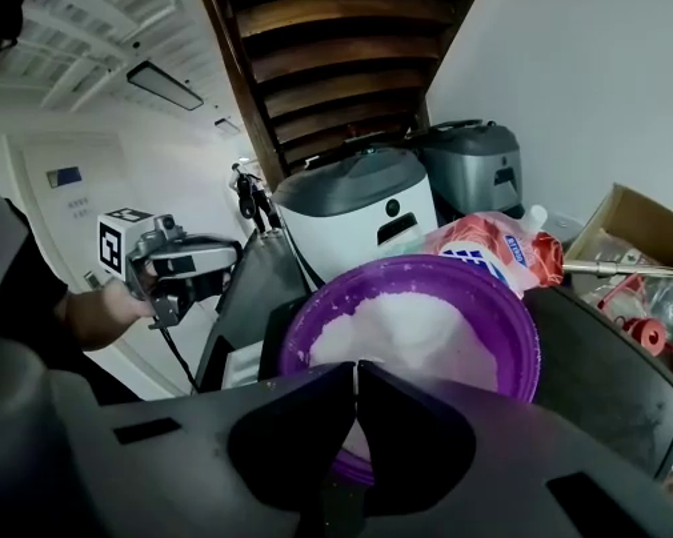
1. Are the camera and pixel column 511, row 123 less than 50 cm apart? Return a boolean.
False
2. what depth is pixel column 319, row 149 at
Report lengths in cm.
I'd say 163.9 cm.
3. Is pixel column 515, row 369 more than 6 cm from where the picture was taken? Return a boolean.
True
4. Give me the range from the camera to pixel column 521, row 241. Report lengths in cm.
The camera is 17.7 cm from pixel column 521, row 241.
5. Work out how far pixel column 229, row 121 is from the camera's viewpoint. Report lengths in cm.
Approximately 306.4 cm.
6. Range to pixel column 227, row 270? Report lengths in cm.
It's roughly 25.5 cm from the lens.
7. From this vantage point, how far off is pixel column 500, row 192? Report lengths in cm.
Looks like 74.5 cm.
